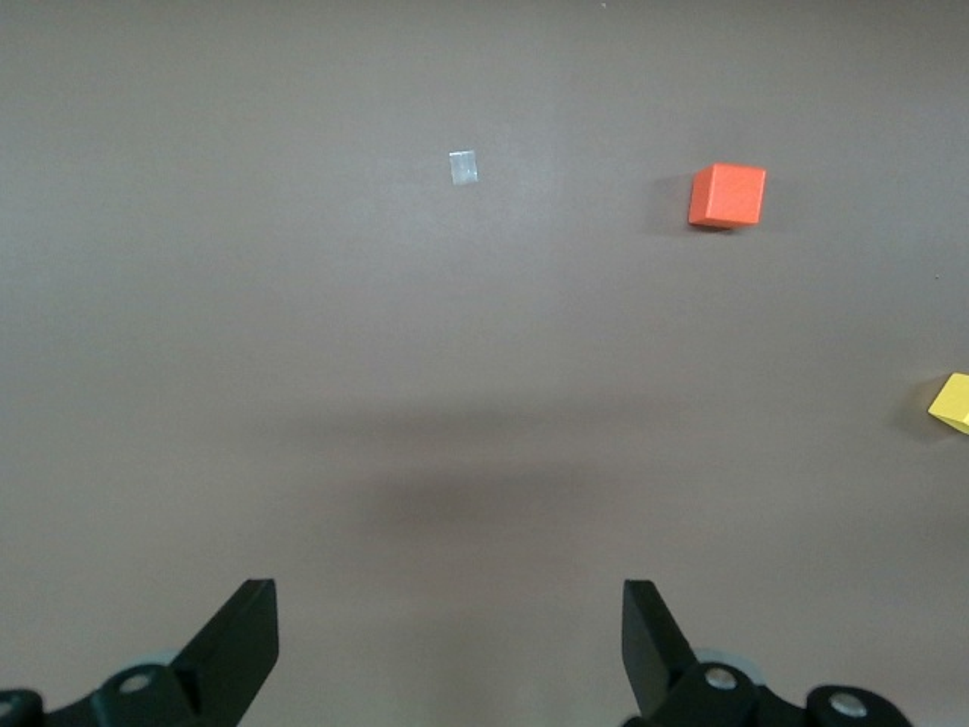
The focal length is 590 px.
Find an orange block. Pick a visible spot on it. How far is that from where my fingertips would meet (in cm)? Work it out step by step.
Where the fingertips would meet: at (452, 592), depth ~ 16.4 cm
Orange block: at (729, 190), depth ~ 52.8 cm
Ahead = object depth - fingertip depth = 52.8 - 16.4 = 36.4 cm
Right of the fingertips ~ 22.7 cm
Down from the fingertips ~ -22.5 cm
Distance = sqrt(ahead**2 + right**2 + down**2) = sqrt(36.4**2 + 22.7**2 + (-22.5)**2) = 48.4 cm
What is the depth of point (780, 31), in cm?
55.5
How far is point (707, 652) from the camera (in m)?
0.655
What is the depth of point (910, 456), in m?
0.625
